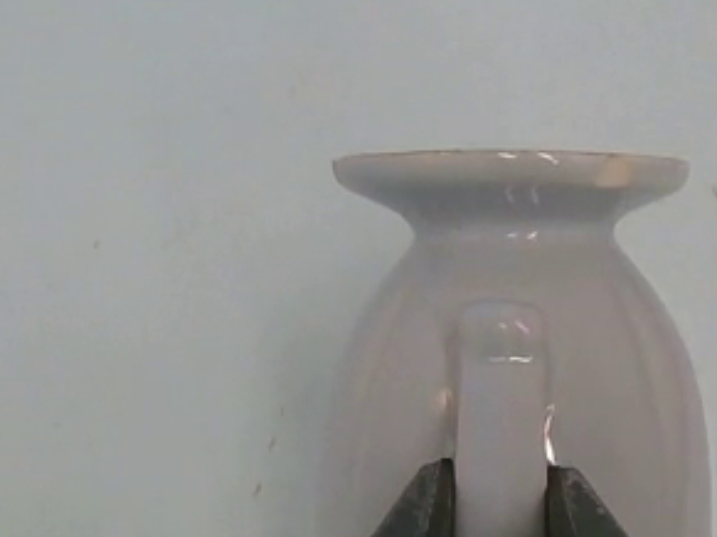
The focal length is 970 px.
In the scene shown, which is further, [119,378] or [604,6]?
[604,6]

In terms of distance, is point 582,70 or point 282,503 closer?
point 282,503

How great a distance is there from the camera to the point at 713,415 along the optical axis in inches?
11.53

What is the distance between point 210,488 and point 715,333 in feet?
0.561

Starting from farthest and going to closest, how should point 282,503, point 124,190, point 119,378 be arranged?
point 124,190 > point 119,378 > point 282,503

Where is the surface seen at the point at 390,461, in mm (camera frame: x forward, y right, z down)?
(169, 6, 34)

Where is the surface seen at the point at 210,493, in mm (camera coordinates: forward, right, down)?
(301, -45, 70)

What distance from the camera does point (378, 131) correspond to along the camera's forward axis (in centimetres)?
37.6

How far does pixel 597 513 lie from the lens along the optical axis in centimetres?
11.7

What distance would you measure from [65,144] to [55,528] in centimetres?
15.4

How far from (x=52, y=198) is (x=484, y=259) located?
24.3 centimetres

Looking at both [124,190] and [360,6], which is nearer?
[124,190]

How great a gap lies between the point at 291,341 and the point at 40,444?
8.5 cm

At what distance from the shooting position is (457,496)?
13.9cm

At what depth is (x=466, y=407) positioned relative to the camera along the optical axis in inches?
5.92

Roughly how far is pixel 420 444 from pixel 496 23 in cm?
27.3

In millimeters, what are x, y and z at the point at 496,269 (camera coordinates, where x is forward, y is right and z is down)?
(172, 25, 0)

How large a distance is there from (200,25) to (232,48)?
0.019 m

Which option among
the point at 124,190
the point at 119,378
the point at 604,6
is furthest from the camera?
the point at 604,6

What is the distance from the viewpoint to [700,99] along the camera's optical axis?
0.367 m

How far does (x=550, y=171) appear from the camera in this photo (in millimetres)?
166

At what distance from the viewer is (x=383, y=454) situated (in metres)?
0.170

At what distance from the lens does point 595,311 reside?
17.0 cm
